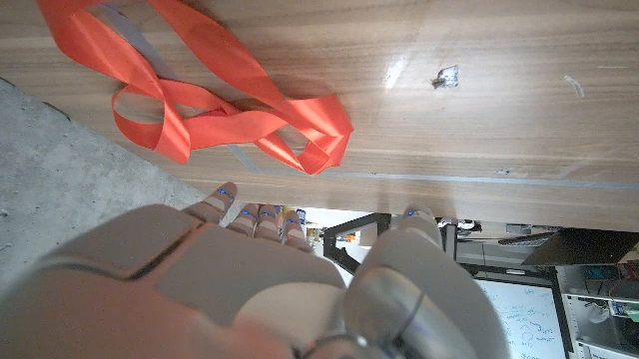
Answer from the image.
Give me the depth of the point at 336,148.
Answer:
27.0 cm
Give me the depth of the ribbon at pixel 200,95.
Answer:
24.1 cm
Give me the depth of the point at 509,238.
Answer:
104.3 cm
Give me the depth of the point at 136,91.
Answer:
24.7 cm
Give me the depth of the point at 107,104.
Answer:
28.0 cm
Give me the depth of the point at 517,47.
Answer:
16.1 cm
